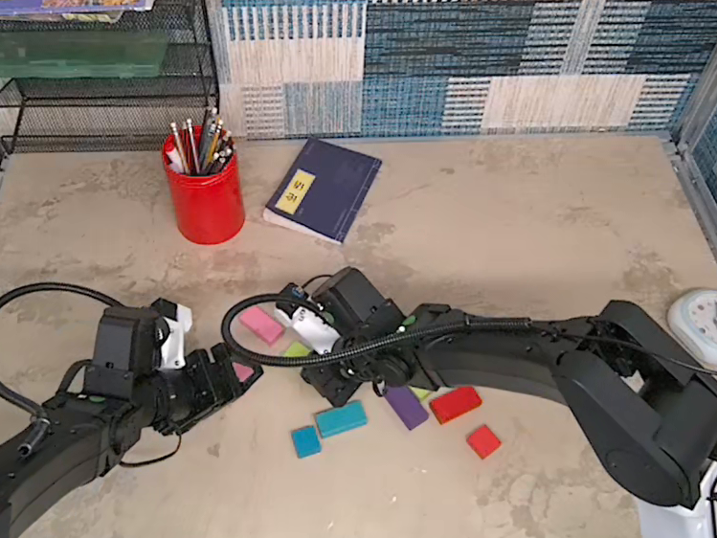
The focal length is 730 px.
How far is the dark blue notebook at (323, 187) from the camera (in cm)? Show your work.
Endpoints: (281, 169), (365, 205)
Physical span ≈ 15.0 cm
Apparent span = √((365 - 281)² + (205 - 169)²) = 91 px
Depth = focal length × physical span / apparent span = 730 × 15.0 / 91 = 120.3 cm
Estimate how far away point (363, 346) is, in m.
0.794
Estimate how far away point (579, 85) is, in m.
1.201
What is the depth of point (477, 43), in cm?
113.6
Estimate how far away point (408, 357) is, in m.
0.702
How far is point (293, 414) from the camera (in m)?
0.934
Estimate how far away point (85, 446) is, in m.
0.610
